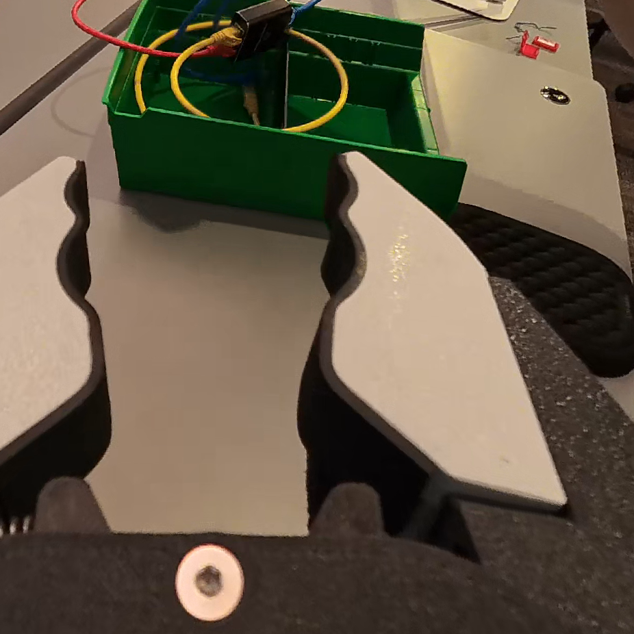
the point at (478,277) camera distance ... 3.8 in
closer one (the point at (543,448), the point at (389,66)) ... The point at (543,448)
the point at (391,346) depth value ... 3.3 in
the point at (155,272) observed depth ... 16.6 in
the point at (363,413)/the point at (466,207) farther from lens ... The point at (466,207)
